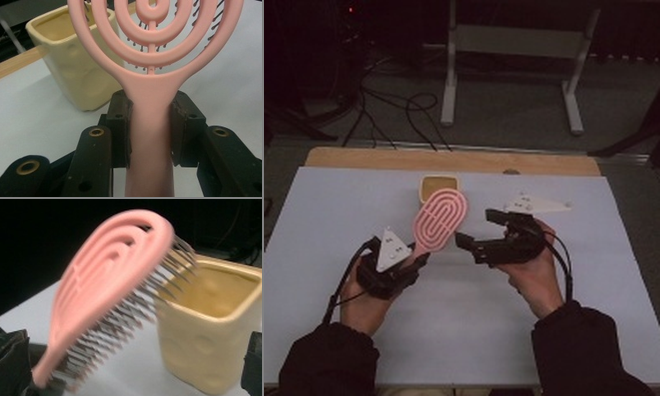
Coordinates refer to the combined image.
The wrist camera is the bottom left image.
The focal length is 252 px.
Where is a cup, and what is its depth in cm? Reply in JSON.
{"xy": [212, 324], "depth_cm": 19.9}
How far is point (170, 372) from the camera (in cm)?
30.3
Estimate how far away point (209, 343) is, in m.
0.21
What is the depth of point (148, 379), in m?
0.30
